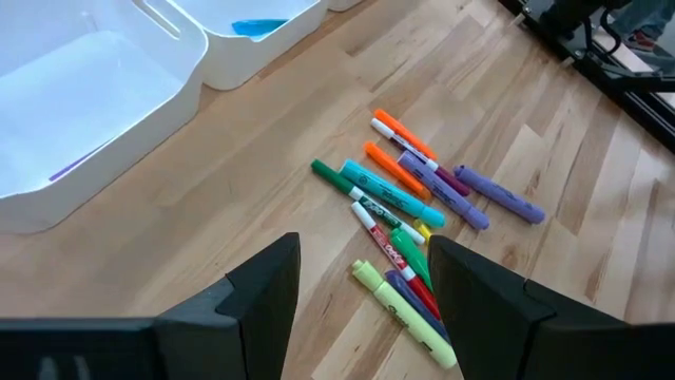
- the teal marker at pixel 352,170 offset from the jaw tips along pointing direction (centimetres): 23.3
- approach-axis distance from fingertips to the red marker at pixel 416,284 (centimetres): 17.7
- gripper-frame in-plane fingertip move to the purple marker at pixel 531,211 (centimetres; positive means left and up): [-21.2, -10.0]
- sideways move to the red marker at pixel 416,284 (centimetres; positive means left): -6.1
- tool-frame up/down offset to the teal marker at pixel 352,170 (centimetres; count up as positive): -4.0
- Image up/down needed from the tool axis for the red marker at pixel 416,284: down
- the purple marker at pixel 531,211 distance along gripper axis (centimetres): 26.9
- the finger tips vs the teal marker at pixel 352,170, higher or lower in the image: lower
